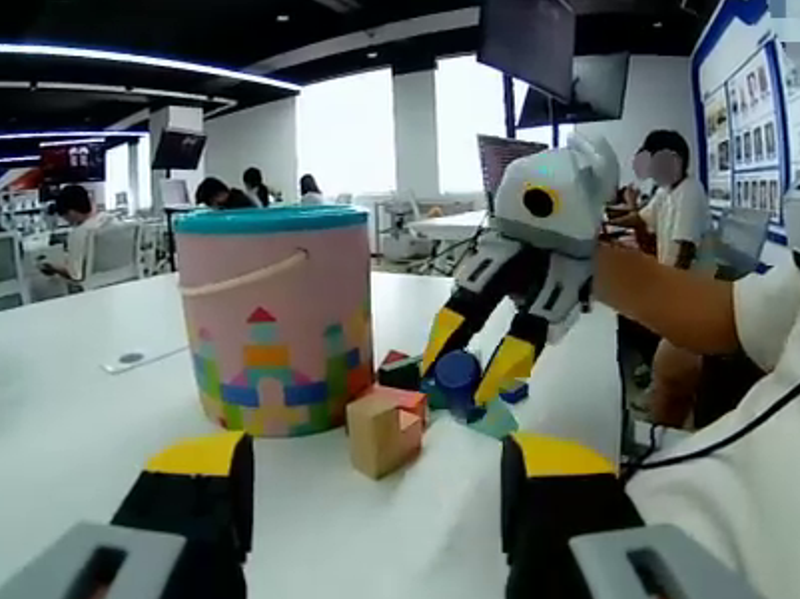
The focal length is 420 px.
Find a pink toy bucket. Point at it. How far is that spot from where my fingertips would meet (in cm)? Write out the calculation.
Where the fingertips would meet: pixel (359, 417), depth ≈ 12.4 cm
Pink toy bucket: pixel (274, 280), depth ≈ 33.5 cm
Ahead = object depth − fingertip depth = 33.5 − 12.4 = 21.1 cm
Right of the fingertips ≈ -7.3 cm
Down from the fingertips ≈ -3.0 cm
Total distance = √(ahead² + right² + down²) = √(21.1² + (-7.3)² + (-3.0)²) = 22.5 cm
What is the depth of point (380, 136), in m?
5.245
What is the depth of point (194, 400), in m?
0.424
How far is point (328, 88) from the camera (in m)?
5.539
